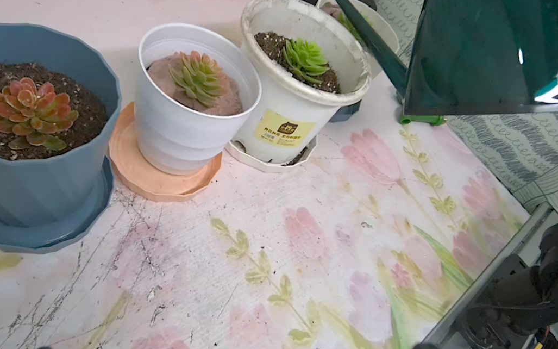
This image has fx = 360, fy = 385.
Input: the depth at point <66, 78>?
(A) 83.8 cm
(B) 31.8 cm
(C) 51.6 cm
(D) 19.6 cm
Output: (B)
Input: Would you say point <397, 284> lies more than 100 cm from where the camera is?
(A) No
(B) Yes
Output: (A)
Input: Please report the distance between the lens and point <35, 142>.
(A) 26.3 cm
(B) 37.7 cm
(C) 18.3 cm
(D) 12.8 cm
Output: (A)
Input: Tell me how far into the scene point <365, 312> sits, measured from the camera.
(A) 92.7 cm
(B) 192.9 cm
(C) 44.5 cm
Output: (C)
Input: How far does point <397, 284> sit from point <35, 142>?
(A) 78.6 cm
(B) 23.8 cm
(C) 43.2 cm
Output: (C)
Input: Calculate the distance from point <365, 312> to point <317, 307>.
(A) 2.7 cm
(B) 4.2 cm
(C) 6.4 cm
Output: (C)
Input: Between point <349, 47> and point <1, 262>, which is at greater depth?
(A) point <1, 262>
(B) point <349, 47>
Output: (B)
